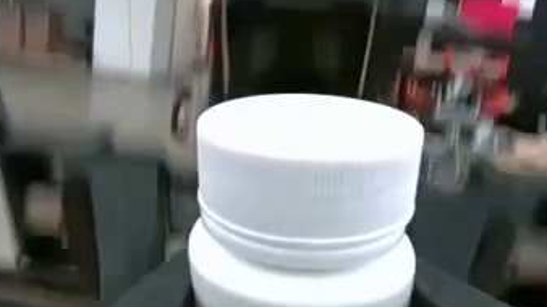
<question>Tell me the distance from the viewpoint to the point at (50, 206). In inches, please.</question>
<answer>Around 6.4 inches.</answer>
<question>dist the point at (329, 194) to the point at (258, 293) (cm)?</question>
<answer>Around 1.9 centimeters.</answer>
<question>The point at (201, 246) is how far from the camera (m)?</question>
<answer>Around 0.085 meters.</answer>
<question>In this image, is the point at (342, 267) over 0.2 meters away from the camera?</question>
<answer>No.</answer>
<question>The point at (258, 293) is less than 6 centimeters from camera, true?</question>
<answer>No.</answer>
